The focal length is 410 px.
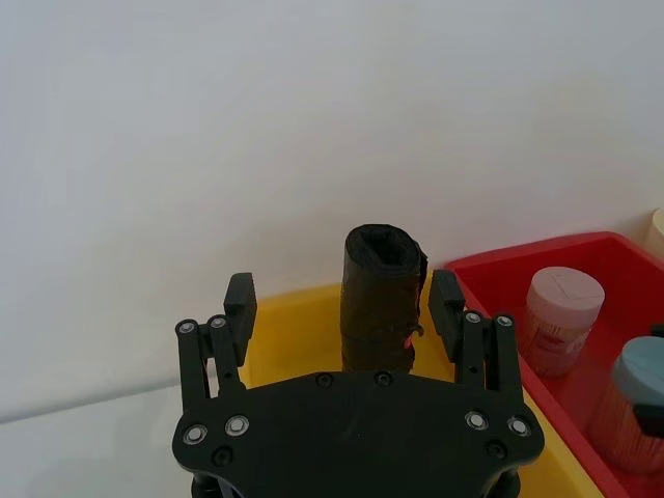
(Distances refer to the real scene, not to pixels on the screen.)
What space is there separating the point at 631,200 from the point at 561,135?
13.1 centimetres

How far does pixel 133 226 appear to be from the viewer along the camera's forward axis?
26.6 cm

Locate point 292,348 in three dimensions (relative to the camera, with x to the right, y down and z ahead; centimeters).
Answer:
(-3.5, 8.7, 36.2)

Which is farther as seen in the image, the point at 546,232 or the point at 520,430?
the point at 546,232

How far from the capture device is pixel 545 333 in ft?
1.047

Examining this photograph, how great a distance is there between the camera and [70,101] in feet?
0.709

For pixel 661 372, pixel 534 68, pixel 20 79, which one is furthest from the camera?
pixel 534 68

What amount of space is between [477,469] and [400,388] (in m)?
0.027

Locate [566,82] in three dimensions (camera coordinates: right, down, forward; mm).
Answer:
(179, -127, 307)

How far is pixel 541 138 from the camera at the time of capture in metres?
0.326

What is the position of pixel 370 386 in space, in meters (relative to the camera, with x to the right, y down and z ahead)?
(0.011, 0.038, 0.114)

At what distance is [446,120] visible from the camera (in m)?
0.293

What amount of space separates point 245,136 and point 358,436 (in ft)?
0.665

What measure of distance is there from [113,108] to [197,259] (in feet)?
0.375

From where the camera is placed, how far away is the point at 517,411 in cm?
10.8

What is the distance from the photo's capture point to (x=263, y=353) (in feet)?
1.165

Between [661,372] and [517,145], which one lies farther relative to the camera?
[517,145]

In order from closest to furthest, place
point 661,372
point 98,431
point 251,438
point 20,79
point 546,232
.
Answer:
point 251,438 → point 20,79 → point 661,372 → point 98,431 → point 546,232

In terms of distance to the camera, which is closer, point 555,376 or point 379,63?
point 379,63

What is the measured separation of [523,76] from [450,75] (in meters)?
0.061

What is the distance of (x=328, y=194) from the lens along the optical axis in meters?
0.293

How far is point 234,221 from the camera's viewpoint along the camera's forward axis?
0.285m

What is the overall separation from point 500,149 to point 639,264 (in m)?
0.176
